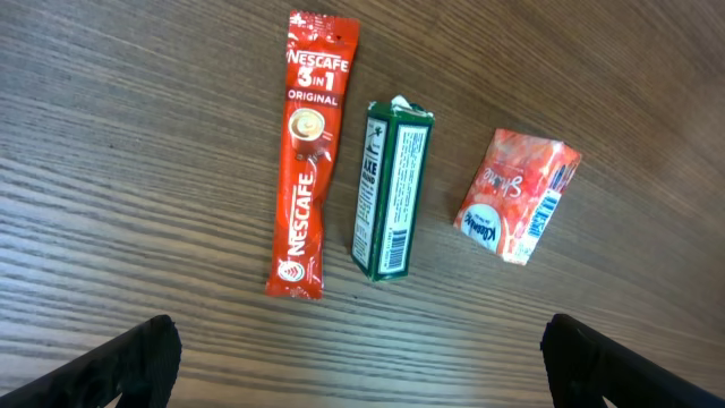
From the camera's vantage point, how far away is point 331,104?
190 mm

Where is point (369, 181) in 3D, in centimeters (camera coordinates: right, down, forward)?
(0.3, -1.3, 20.3)

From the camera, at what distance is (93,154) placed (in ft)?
0.56

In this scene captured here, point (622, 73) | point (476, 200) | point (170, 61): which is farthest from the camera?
point (622, 73)

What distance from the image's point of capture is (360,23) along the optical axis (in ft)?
0.63

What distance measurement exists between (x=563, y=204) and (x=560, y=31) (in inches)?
5.15

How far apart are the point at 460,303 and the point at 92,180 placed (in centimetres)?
25.3

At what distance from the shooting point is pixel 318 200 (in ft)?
0.67

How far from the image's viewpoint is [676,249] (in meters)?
0.38

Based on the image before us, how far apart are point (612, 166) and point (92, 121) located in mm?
355

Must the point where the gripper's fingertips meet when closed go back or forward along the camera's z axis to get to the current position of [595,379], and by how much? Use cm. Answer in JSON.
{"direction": "back", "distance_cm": 2.0}

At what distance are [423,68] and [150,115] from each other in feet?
0.48

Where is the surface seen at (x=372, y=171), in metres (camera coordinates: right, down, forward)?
(0.004, -0.018, 0.201)

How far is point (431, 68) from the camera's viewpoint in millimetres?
215

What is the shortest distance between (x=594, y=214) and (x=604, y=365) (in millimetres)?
286

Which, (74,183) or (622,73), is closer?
(74,183)

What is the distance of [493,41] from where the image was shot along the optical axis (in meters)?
0.22

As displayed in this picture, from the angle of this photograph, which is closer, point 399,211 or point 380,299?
point 399,211

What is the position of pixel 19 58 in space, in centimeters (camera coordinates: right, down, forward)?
(-14.2, -6.0, 15.0)

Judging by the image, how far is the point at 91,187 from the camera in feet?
0.57

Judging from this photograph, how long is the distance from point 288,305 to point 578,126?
0.24m

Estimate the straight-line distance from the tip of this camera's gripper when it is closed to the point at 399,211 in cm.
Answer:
11.1

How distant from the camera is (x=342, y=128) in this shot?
0.684 ft

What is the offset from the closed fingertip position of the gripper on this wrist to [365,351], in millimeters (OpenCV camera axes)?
(2, 75, 176)

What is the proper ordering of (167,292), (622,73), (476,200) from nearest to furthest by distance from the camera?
(167,292) → (476,200) → (622,73)

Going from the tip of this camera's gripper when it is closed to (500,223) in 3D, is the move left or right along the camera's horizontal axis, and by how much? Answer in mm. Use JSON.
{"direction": "right", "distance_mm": 82}
